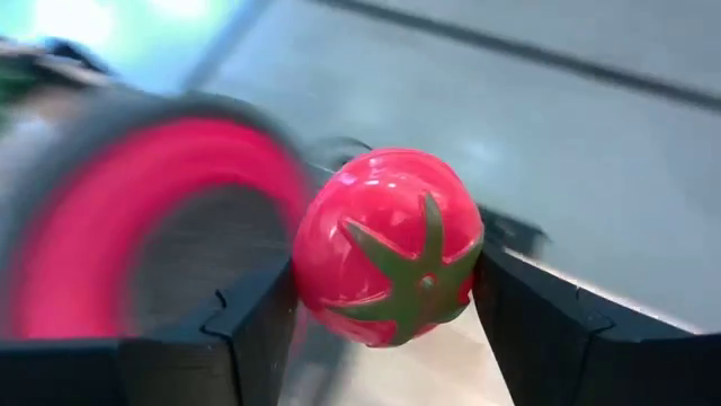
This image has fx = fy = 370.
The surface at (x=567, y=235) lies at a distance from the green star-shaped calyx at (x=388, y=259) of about 37.7cm.
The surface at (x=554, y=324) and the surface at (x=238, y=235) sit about 22.9cm from each other.
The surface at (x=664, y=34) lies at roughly 47.6cm from the camera.
